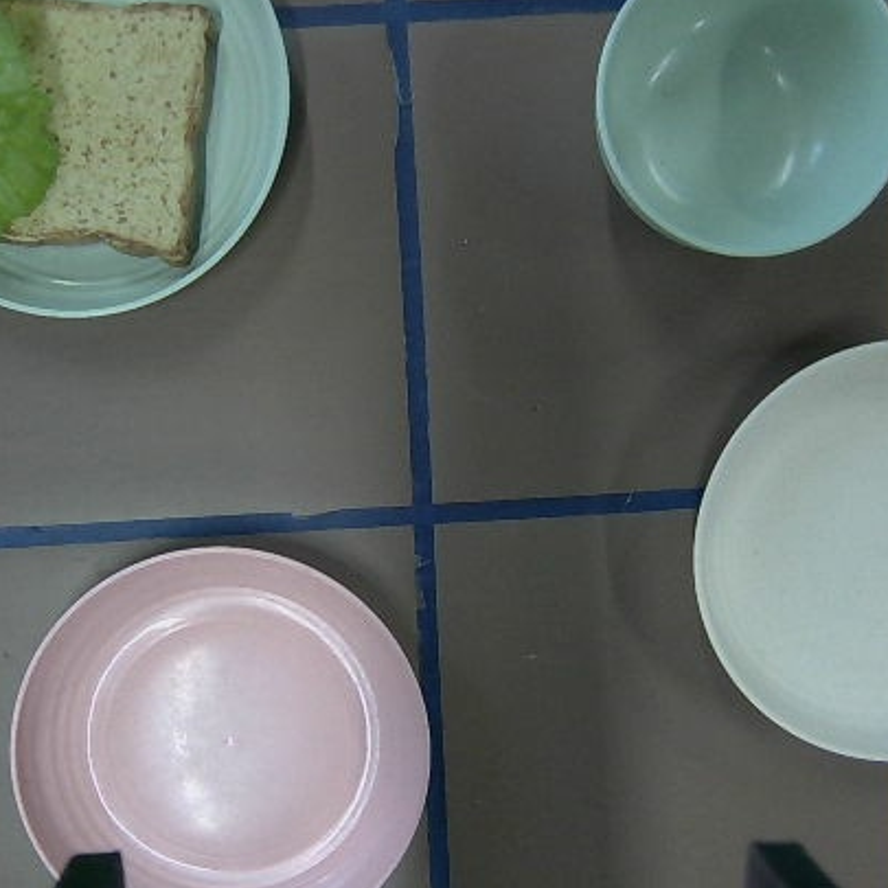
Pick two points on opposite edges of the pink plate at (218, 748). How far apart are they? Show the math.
Actual span ~ 21.0 cm
Edge pixels: (62, 617), (384, 882)
Apparent span = sqrt((384 - 62)**2 + (882 - 617)**2) = 417 px
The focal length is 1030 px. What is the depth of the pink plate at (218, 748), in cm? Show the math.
Depth = focal length * actual span / apparent span = 1030 * 21.0 / 417 = 51.9 cm
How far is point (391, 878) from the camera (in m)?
0.540
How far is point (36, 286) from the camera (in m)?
0.484
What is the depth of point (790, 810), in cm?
53.5
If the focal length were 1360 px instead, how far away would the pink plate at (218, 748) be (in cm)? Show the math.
Depth = focal length * actual span / apparent span = 1360 * 21.0 / 417 = 68.5 cm
